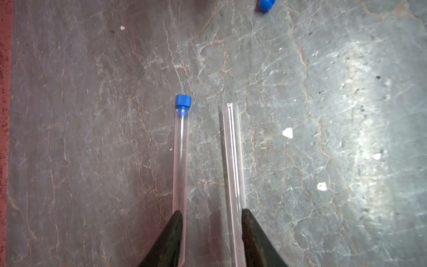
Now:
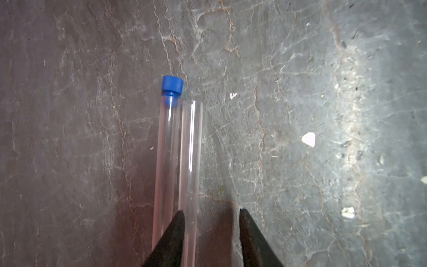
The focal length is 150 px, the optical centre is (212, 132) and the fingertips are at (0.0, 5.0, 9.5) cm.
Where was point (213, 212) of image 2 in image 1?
[220, 195]
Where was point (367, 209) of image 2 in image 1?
[335, 183]
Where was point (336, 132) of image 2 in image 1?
[307, 125]
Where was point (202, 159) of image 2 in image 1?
[209, 155]
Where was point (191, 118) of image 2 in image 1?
[199, 124]
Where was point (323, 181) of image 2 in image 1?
[301, 164]
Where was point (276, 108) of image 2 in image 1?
[262, 111]
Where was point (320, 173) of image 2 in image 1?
[298, 158]
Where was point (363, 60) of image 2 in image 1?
[322, 71]
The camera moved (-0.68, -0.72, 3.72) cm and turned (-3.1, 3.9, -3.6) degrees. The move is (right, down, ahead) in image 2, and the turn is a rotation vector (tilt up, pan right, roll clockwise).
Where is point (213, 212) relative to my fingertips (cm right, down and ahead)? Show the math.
Match in image 1: (220, 195)
Lens distortion: small
Without the rotation = (220, 195) rotated by (3.1, -3.9, 3.6) degrees = (206, 186)
Shift in y = 186 - 212 = -26 px
Pixels from centre = 186 - 132 = 54 px
Depth = (focal length · move down - pixels from centre · move ahead) / shift = (150 · (-0.72) - 54 · 3.72) / (-26) = (-108 - 200.88) / (-26) = -308.88 / (-26) = 11.9 cm
Right of the camera ≈ 0.0 cm
Down from the camera ≈ 6.0 cm
From the fingertips = (right, down, depth) - fingertips = (0.0, 6.0, 11.9) - (0.0, 5.0, 9.5) = (0.0, 1.0, 2.4) cm
If I closed now, would that point be between the fingertips? no
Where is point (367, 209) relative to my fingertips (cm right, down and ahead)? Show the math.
Match in image 1: (335, 183)
Lens distortion: small
Without the rotation = (335, 183) rotated by (3.1, -3.9, 3.6) degrees = (314, 179)
Shift in x = 314 - 367 = -53 px
Pixels from centre = 314 - 212 = 102 px
Depth = (focal length · move right - pixels from centre · move ahead) / shift = (150 · (-0.68) - 102 · 3.72) / (-53) = (-102 - 379.44) / (-53) = -481.44 / (-53) = 9.1 cm
Right of the camera ≈ 9.4 cm
Down from the camera ≈ 4.4 cm
From the fingertips = (right, down, depth) - fingertips = (9.4, 4.4, 9.1) - (0.0, 5.0, 9.5) = (9.4, -0.6, -0.4) cm
If I closed now, would that point be between the fingertips? no
